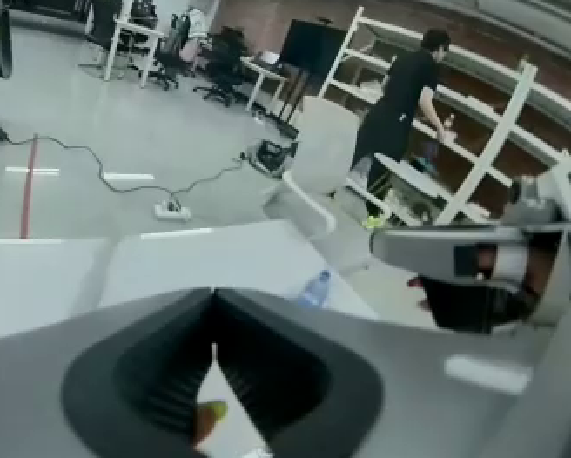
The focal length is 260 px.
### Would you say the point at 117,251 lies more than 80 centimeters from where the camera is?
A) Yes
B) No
B) No

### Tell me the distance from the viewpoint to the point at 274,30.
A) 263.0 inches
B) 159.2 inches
B) 159.2 inches

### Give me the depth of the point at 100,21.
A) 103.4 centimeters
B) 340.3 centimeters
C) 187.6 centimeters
C) 187.6 centimeters

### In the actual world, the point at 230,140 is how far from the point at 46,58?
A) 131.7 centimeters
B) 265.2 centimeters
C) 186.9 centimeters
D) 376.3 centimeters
B) 265.2 centimeters

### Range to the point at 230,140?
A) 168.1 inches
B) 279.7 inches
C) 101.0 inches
C) 101.0 inches

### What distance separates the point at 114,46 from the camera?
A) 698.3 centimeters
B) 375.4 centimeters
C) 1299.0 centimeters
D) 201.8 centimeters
D) 201.8 centimeters

